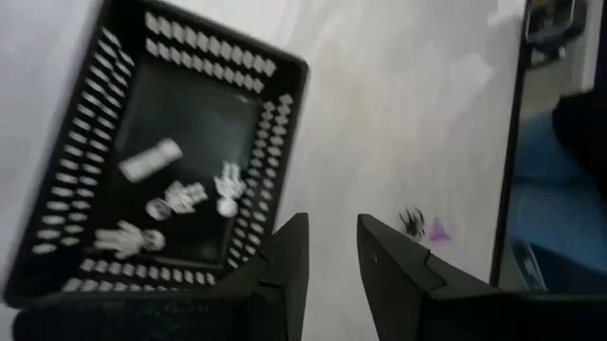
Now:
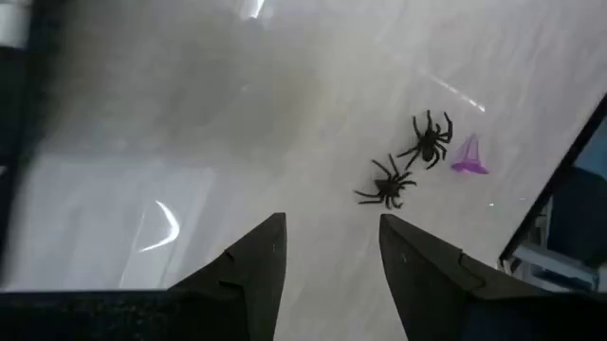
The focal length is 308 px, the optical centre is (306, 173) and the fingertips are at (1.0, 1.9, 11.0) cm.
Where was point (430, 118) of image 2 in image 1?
[409, 213]
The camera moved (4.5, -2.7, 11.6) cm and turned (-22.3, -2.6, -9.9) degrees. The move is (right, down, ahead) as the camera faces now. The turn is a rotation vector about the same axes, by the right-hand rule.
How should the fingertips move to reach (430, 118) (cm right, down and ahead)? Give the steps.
Match in image 1: (409, 213)
Lens distortion: small
Without the rotation = (409, 213) rotated by (22.3, 2.6, 9.9) degrees = (428, 111)
Parallax in y = 111 - 118 = -7 px, too small to triangulate
Estimated depth ≈ 15.8 cm
Right of the camera = (x - centre x) × depth / focal length = (430 - 306) × 15.8 / 308 = 6.4 cm
Down from the camera = (y - centre y) × depth / focal length = (118 - 173) × 15.8 / 308 = -2.8 cm
Offset = (right, down, depth) - fingertips = (6.4, -2.8, 15.8) - (1.0, 1.9, 11.0) = (5.4, -4.7, 4.8) cm
Between the fingers? no
